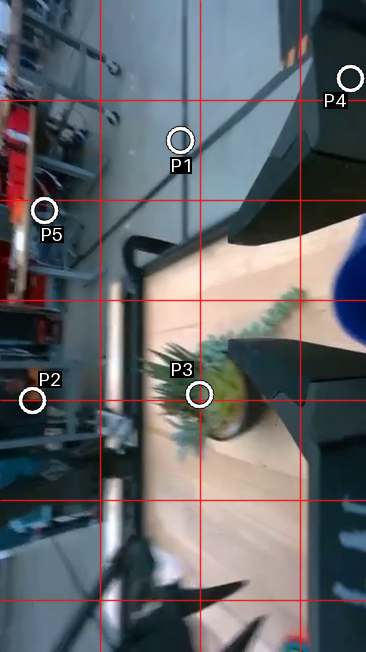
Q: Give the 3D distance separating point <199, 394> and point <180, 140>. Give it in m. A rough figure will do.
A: 2.3 m
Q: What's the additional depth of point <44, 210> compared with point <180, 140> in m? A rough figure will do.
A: 2.0 m
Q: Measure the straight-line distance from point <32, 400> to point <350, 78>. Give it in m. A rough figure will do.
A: 3.6 m
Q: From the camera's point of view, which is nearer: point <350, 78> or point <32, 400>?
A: point <350, 78>
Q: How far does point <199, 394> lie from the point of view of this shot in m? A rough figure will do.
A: 0.4 m
